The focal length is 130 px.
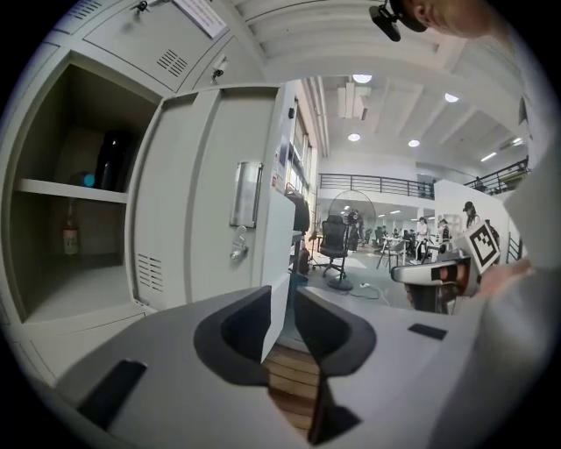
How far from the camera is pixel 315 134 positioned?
435.8cm

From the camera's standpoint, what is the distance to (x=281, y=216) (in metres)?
0.70

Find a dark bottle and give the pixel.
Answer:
[110, 158]

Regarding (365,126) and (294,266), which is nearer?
(294,266)

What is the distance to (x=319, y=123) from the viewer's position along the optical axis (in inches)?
157.29

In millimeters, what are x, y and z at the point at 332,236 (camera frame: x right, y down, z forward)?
(950, 253, 2425)

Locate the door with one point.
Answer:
[210, 202]

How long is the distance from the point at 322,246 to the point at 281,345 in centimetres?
195.3

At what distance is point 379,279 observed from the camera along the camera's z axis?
1.99 meters

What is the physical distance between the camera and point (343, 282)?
1806 millimetres

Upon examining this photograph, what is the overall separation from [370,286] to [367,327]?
2367mm

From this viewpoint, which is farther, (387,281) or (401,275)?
(387,281)

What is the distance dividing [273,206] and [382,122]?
18.773 ft

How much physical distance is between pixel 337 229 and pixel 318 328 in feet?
8.19

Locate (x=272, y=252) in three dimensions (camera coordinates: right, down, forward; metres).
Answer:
(-0.050, 0.139, 0.620)

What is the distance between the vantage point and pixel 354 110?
129.76 inches

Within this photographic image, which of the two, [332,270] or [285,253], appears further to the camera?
[332,270]

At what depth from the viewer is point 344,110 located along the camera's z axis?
134.82 inches

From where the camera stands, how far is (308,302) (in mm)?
89
